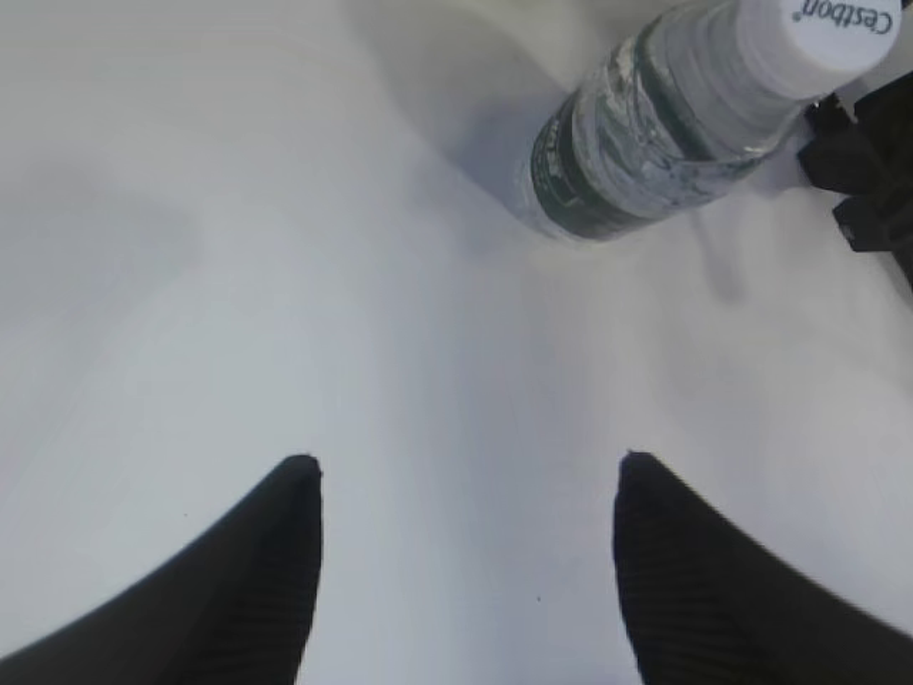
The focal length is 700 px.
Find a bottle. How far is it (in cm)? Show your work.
Pixel: (699, 96)
Opposite edges: (647, 28), (761, 163)
Apparent size = sqrt((761 - 647)**2 + (163 - 28)**2) = 177 px
Physical size ~ 5.0 cm
Distance from the camera = focal length * physical size / apparent size = 700 * 5.0 / 177 = 19.8 cm
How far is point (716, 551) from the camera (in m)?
0.086
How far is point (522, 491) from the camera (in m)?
0.310
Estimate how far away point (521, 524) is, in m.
0.310
